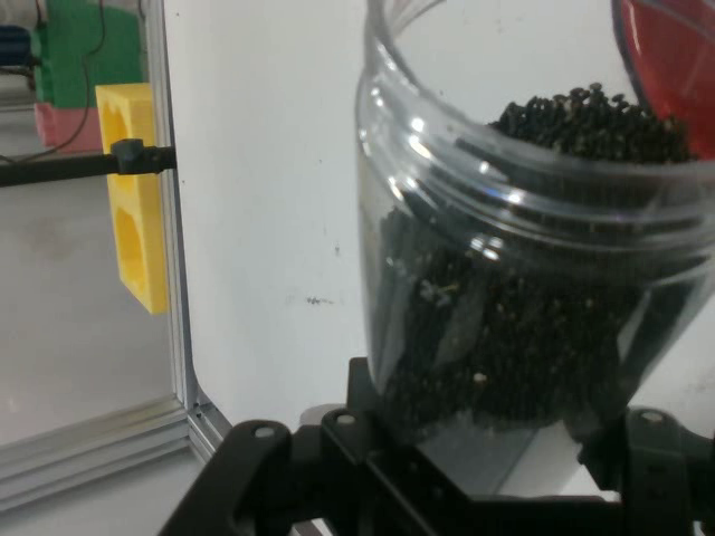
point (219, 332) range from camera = 28 in
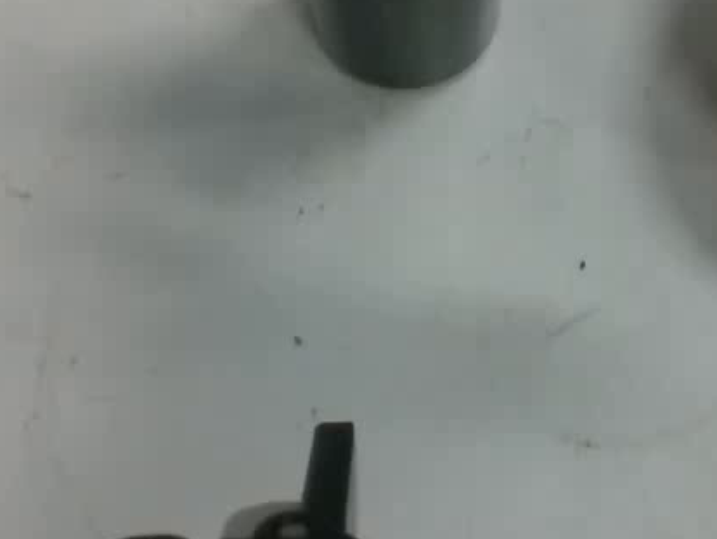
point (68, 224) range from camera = 14 in
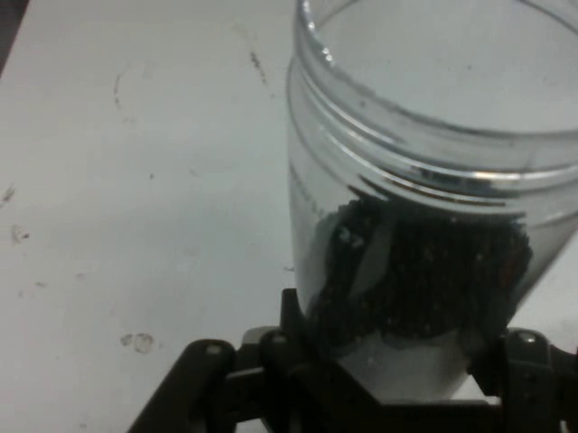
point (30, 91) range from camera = 19 in
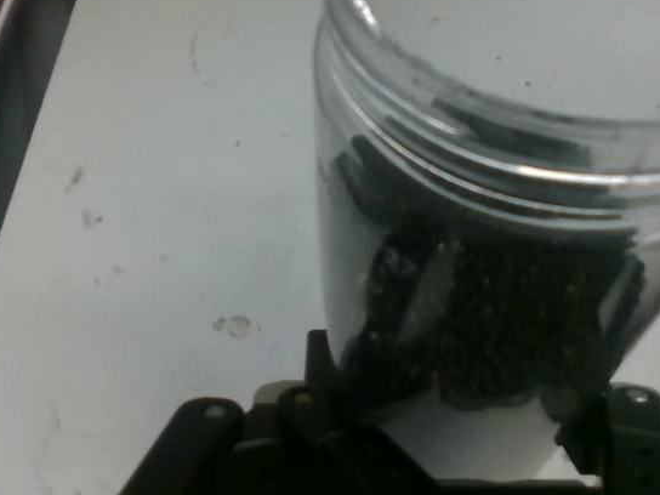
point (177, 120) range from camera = 19 in
